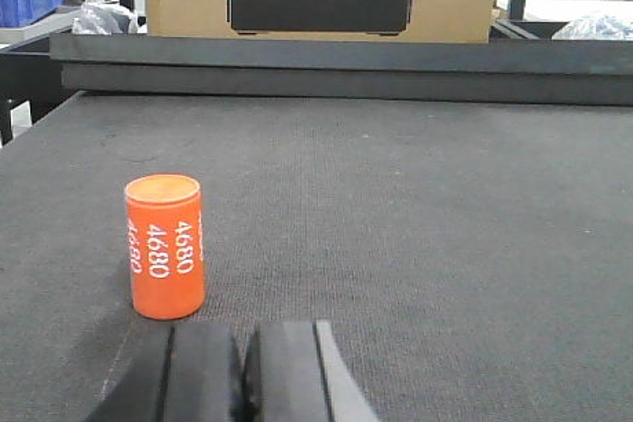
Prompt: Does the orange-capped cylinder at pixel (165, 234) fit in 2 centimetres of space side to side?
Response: no

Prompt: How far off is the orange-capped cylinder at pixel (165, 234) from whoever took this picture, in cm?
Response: 40.0 centimetres

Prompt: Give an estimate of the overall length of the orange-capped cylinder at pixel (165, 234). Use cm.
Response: 8.9 centimetres

